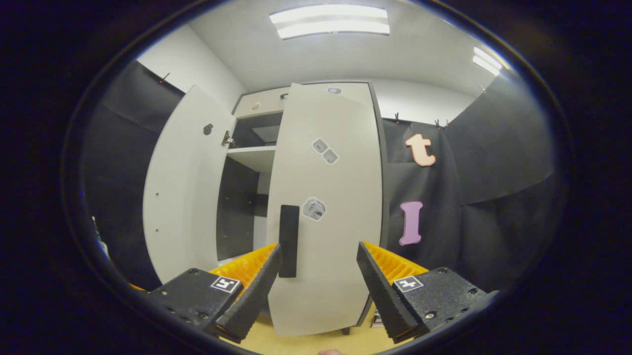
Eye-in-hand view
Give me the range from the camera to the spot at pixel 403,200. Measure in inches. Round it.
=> 32 in
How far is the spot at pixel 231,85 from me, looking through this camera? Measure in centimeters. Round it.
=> 137 cm
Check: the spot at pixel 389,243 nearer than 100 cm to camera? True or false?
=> true
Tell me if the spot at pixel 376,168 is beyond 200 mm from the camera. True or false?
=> true
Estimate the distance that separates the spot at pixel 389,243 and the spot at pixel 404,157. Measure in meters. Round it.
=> 0.63 m
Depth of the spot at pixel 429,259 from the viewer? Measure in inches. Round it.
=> 27 in
